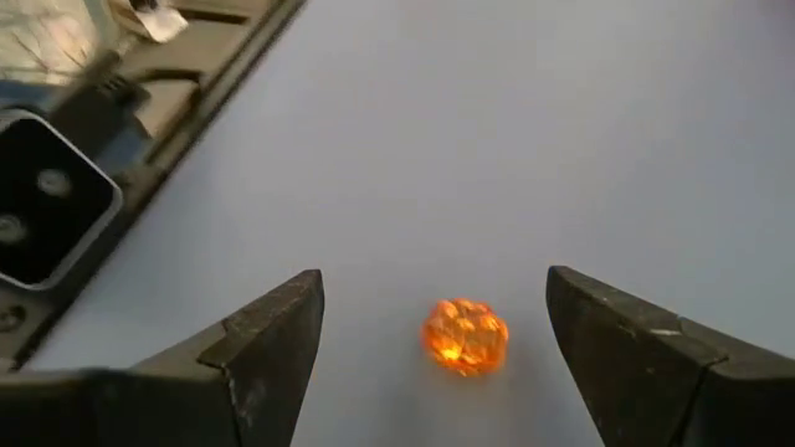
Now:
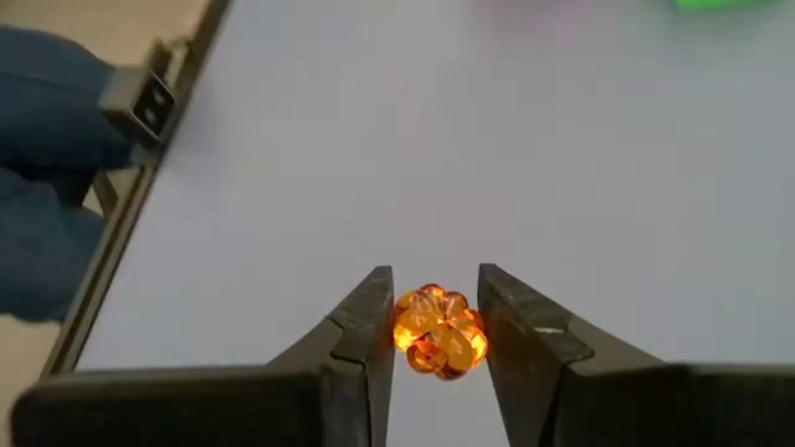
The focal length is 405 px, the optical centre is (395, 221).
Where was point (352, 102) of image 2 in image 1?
[533, 221]
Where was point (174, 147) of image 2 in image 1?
[87, 299]
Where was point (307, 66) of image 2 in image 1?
[422, 131]
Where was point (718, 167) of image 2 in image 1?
out of view
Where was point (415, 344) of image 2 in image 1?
moved
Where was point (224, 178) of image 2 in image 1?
hidden
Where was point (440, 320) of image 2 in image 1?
moved
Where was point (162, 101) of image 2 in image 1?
[61, 190]
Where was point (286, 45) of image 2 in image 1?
[379, 89]
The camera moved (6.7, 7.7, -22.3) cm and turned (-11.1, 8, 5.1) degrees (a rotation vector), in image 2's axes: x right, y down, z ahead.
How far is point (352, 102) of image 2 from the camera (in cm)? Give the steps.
In image 1: (533, 221)
Lens distortion: small
Corrected for the turn = (533, 221) rotated by (11.1, -8, -5.1) degrees = (471, 133)
Parallax in x = 471 − 352 = 119 px
Pixels from centre = 471 − 395 = 76 px
Depth = (focal length × move right − pixels from centre × move ahead) / parallax = (405 × 6.7 − 76 × (-22.3)) / 119 = (2713.5 − (-1694.8)) / 119 = 4408.3 / 119 = 37.0 cm
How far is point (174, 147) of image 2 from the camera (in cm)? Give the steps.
In image 1: (87, 299)
Lens distortion: small
Corrected for the turn = (87, 299) rotated by (11.1, -8, -5.1) degrees = (3, 257)
Parallax in x = 3 − 174 = -171 px
Pixels from centre = 3 − 395 = -392 px
Depth = (focal length × move right − pixels from centre × move ahead) / parallax = (405 × 6.7 − (-392) × (-22.3)) / (-171) = (2713.5 − 8741.6) / (-171) = -6028.1 / (-171) = 35.3 cm
